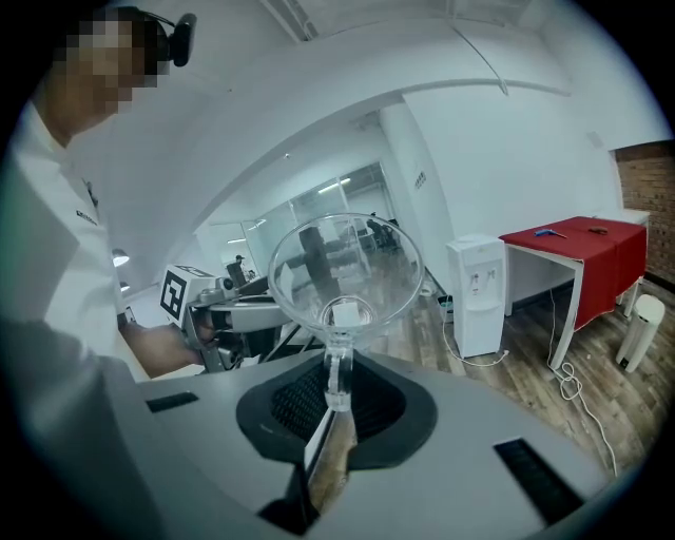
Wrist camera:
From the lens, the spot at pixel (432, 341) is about 123.7 cm away.
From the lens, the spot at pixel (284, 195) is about 328.3 cm away.
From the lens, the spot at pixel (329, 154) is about 278.0 cm away.
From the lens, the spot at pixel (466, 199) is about 98.5 cm away.
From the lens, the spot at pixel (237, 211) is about 336.3 cm away.
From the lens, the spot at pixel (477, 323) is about 81.1 cm away.
